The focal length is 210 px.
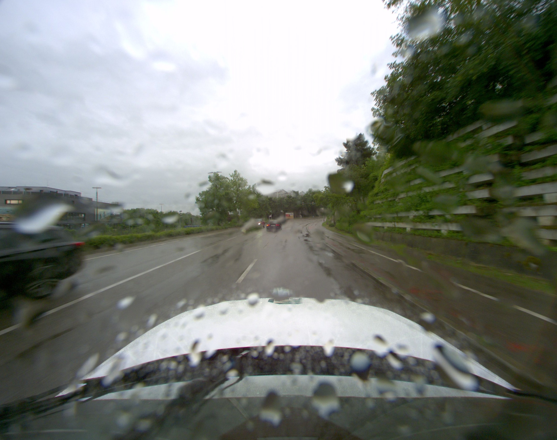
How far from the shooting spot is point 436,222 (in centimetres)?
825

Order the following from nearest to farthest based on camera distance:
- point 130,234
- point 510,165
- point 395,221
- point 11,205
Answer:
1. point 510,165
2. point 395,221
3. point 130,234
4. point 11,205

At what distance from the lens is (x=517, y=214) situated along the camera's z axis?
20.1 feet

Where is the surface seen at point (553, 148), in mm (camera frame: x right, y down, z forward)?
(7533, -1918, 5782)

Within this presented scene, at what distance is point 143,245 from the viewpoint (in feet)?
39.0

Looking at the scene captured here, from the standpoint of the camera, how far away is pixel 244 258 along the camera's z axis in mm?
7916

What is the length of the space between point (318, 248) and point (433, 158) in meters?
7.20

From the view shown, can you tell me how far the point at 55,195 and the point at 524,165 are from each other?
10481 centimetres

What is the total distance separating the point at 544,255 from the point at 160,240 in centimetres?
1709

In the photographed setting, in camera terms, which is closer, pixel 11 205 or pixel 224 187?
pixel 224 187

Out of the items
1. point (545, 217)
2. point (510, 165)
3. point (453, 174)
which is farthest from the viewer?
point (453, 174)

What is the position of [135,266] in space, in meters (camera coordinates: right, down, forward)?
(-4.73, 1.53, 6.71)

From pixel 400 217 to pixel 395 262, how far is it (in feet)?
18.9

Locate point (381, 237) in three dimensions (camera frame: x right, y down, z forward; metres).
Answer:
(6.04, 1.11, 12.65)

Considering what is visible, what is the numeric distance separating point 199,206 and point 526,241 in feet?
99.9

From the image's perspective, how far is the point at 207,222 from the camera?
3133 cm

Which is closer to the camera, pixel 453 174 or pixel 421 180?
pixel 453 174

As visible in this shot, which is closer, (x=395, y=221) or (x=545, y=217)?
(x=545, y=217)

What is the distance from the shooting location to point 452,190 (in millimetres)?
7952

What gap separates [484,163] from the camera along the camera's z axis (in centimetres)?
726

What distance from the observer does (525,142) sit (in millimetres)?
6624

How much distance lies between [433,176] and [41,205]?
334 ft

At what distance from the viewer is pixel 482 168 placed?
25.1 ft
